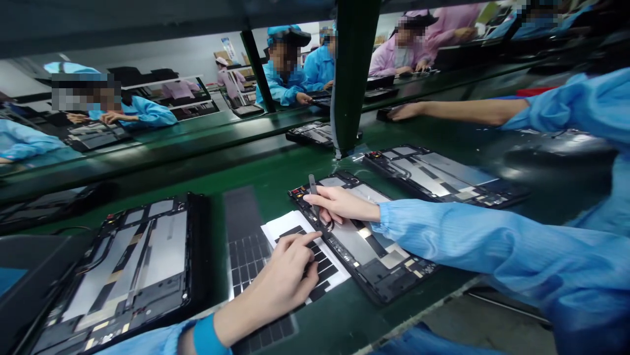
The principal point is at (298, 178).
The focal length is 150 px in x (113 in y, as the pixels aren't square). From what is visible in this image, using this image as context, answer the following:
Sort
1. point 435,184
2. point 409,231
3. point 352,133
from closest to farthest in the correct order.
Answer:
1. point 409,231
2. point 435,184
3. point 352,133

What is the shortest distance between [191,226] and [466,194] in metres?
0.477

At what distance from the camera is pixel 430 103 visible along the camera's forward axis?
0.471 metres

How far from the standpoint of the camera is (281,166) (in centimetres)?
46.3

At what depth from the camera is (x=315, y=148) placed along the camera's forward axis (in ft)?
1.709

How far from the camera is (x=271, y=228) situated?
282 mm

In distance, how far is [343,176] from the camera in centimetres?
34.0

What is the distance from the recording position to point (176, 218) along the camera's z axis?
0.275 meters

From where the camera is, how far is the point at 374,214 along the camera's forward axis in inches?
8.14

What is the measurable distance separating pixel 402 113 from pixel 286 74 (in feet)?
2.607

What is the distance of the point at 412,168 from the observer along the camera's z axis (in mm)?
333

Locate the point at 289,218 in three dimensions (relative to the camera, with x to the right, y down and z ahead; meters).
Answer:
(-0.018, 0.102, 0.296)

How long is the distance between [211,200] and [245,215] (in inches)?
4.38

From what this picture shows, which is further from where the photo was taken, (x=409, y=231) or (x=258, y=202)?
(x=258, y=202)

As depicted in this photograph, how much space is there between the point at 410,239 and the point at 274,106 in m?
0.987

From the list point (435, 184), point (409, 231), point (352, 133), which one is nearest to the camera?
point (409, 231)

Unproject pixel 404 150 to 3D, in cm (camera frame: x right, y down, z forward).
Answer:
(27.0, -9.3, 39.0)

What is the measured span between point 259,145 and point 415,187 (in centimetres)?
54.3

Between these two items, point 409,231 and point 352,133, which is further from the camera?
point 352,133

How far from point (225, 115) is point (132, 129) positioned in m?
1.800

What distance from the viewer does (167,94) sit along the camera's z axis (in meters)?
3.038

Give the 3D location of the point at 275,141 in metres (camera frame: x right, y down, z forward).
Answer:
(-0.092, -0.198, 0.625)
